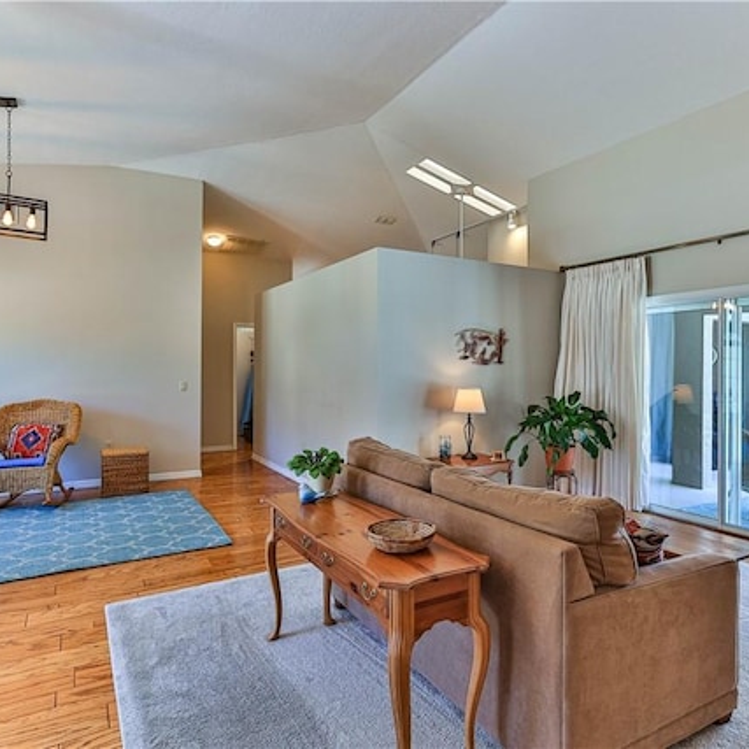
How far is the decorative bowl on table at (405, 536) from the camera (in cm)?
190.9
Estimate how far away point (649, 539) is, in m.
2.004
